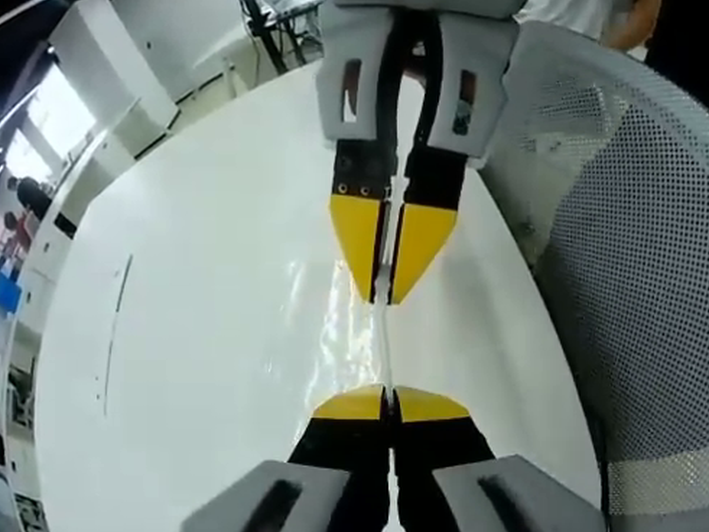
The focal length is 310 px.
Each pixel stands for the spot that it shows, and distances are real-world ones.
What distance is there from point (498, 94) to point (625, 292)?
0.547 ft

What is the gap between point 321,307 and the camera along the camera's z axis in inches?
10.87

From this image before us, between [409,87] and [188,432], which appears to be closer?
[188,432]

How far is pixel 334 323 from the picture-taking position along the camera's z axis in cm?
26.4

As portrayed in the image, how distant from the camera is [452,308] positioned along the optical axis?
232 millimetres

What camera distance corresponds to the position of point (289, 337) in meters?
0.271

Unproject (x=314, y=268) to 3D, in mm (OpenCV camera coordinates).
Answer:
(-40, 2, 301)

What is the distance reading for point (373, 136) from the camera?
0.391 feet

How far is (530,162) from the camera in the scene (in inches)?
9.05

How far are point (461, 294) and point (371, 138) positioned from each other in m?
0.160

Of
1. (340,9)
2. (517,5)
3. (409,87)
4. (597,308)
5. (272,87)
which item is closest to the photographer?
(517,5)

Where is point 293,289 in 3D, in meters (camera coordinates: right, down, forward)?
(-0.060, 0.024, 0.297)

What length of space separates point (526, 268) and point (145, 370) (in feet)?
1.475

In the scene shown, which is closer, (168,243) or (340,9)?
(340,9)

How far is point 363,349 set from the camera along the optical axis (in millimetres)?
243

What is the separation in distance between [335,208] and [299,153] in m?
0.323

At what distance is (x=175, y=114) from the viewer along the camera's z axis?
3.281 meters

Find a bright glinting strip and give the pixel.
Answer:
(384, 343)
